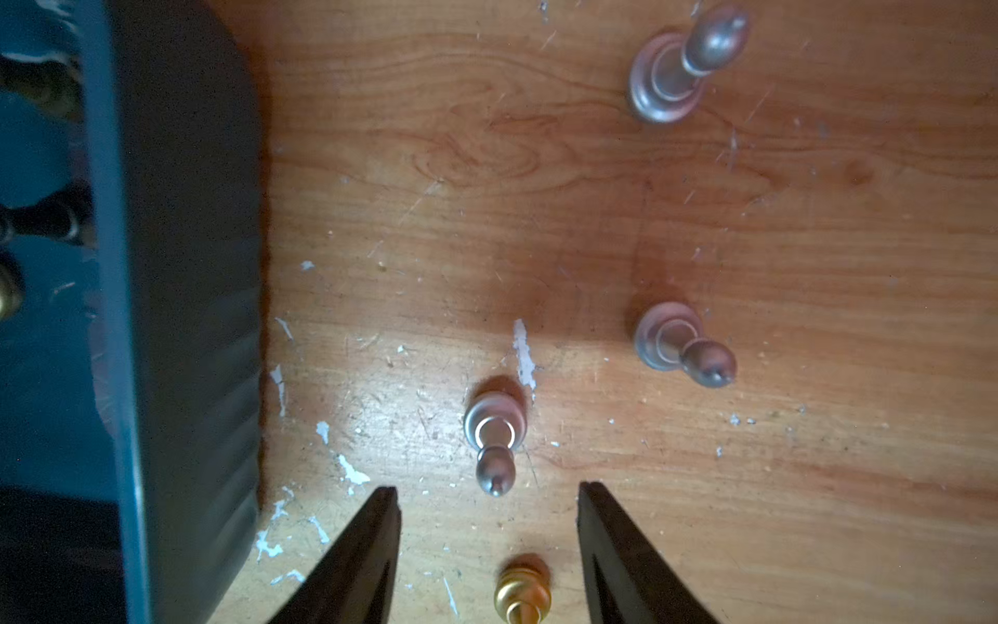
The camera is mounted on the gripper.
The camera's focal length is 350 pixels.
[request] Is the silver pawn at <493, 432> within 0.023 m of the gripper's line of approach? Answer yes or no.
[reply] yes
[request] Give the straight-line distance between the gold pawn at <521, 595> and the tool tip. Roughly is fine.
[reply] about 9 cm
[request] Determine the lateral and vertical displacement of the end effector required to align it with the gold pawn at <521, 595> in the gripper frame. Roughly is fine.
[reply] right: 1 cm; down: 9 cm
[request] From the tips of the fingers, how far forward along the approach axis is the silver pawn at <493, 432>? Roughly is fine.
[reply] about 4 cm
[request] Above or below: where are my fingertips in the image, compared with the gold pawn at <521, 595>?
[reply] above
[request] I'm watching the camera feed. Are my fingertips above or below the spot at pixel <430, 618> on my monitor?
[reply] above
